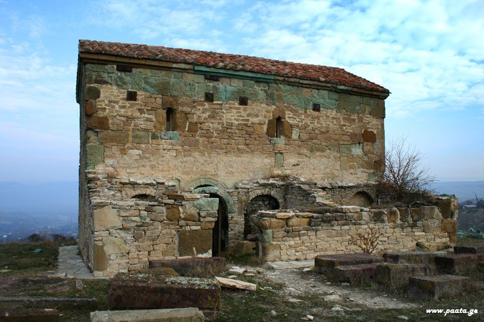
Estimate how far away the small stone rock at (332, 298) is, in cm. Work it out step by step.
Endpoints: (323, 297), (340, 297)
Real span ~ 26.3 cm
Span in the image = 340 - 323 = 17 px
Focal length ~ 410 px
Distance from the camera = focal length * real span / span in the image = 410 * 26.3 / 17 = 634.3 cm
